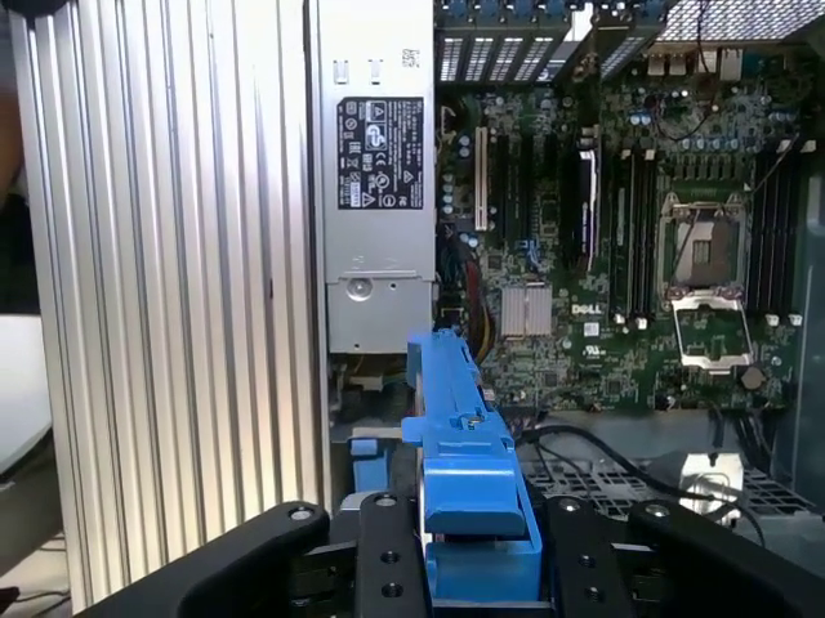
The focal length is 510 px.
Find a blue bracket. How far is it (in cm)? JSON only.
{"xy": [477, 498], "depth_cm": 9.6}
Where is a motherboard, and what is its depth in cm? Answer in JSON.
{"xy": [620, 215], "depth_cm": 42.4}
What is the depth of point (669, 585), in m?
0.098
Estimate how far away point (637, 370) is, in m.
0.455
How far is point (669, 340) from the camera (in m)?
0.452
